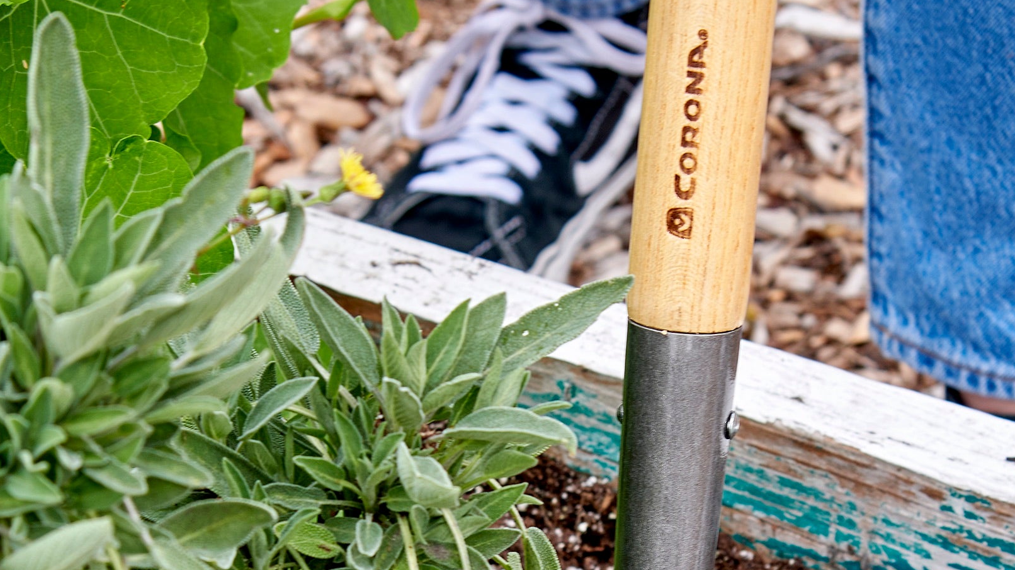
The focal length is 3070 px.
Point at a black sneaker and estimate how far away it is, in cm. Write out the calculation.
Position in the image: (521, 134)
Edges: (442, 245), (636, 11)
Span in the image = √((636 − 442)² + (245 − 11)²) = 304 px
Physical span ≈ 15.8 cm
Distance = focal length × physical span / span in the image = 3070 × 15.8 / 304 = 159.6 cm
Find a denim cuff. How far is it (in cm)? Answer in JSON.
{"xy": [1009, 383], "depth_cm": 135.3}
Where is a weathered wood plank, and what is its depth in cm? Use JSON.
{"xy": [941, 486], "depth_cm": 116.5}
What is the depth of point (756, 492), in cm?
121.3
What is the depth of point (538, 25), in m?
1.67
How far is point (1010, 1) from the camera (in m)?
1.28
